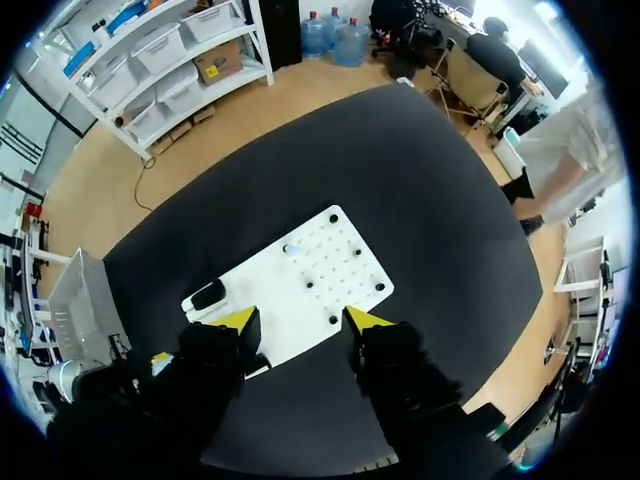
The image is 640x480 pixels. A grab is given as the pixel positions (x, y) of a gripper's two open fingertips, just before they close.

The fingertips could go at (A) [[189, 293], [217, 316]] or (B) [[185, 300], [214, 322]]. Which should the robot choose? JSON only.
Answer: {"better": "A", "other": "slips"}

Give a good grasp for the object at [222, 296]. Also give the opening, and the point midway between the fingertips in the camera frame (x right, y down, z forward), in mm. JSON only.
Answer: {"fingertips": [[207, 280], [220, 309]], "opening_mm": 48, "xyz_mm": [-138, 91, 281]}

